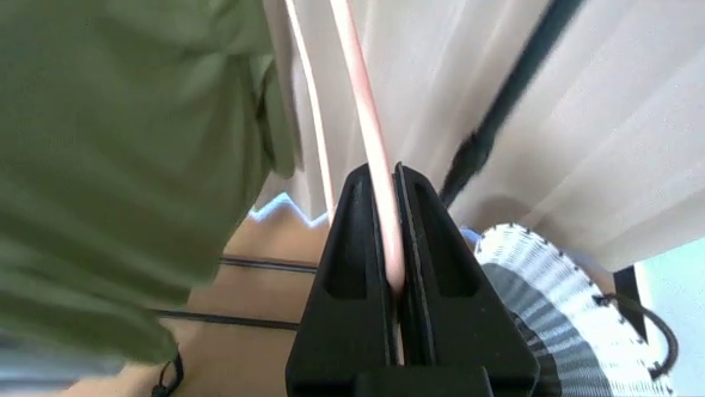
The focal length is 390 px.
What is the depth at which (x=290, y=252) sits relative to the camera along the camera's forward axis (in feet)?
3.634

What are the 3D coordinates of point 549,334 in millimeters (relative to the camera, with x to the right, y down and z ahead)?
(450, 311, 884)

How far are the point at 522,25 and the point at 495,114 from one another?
0.300 metres

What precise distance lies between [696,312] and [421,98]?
870 millimetres

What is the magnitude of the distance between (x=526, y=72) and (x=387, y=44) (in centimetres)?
34.2

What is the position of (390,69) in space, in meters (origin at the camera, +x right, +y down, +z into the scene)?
(0.062, -0.214, 0.646)

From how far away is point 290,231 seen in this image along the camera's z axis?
1.129 metres

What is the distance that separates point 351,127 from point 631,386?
0.702 metres

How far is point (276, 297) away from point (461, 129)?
0.652 metres

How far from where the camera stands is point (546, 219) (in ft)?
3.499

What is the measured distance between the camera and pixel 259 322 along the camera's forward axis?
1.035m

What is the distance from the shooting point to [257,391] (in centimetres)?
96.8

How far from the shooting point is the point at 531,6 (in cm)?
52.4

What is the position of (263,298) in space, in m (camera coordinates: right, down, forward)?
(-0.242, 0.271, 1.057)

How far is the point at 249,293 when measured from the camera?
3.470ft

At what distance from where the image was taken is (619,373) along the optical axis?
2.308ft

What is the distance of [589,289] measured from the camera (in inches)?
27.95
